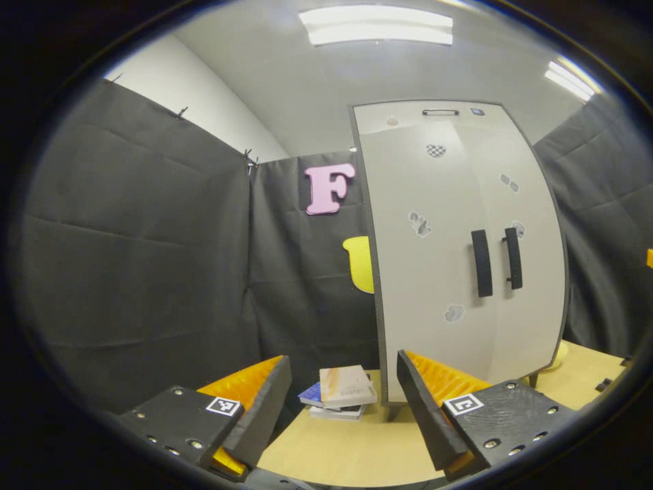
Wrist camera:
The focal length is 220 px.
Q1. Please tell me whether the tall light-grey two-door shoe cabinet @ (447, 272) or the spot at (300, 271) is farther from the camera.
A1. spot at (300, 271)

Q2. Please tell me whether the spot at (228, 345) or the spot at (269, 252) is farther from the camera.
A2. spot at (269, 252)

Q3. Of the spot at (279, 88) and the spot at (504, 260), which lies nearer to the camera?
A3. spot at (504, 260)

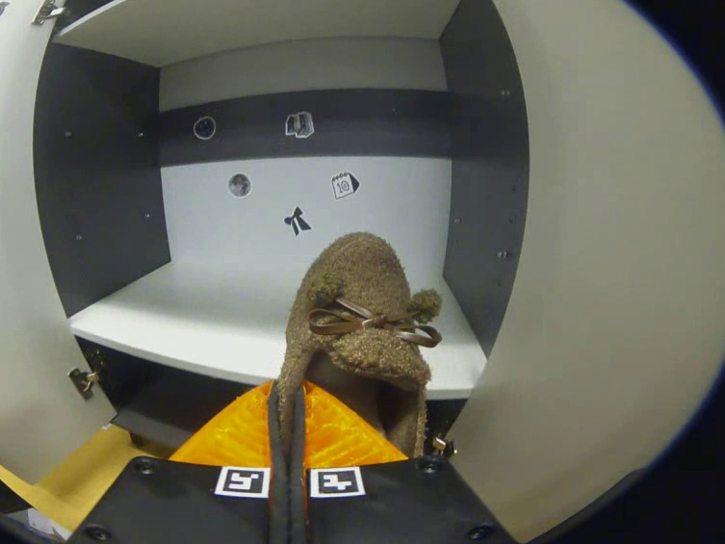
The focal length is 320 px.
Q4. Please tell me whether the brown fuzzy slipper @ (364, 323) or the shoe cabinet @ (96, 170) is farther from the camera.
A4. shoe cabinet

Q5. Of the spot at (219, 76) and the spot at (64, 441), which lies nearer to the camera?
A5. spot at (64, 441)

